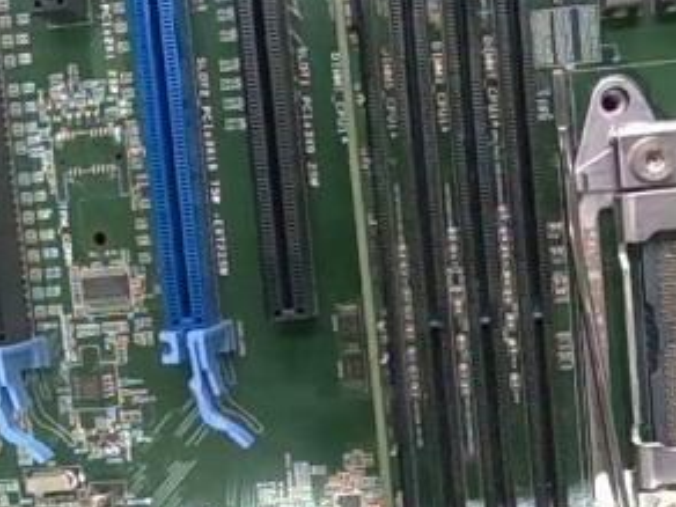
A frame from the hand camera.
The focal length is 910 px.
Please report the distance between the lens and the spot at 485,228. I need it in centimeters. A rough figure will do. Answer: 18 centimeters
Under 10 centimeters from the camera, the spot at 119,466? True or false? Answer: false
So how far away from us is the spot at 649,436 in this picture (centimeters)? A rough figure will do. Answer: 18 centimeters
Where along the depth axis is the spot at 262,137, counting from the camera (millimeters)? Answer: 185 millimeters
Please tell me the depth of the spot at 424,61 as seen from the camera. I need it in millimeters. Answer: 183 millimeters
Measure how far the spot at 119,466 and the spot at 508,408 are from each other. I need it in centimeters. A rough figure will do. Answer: 8 centimeters
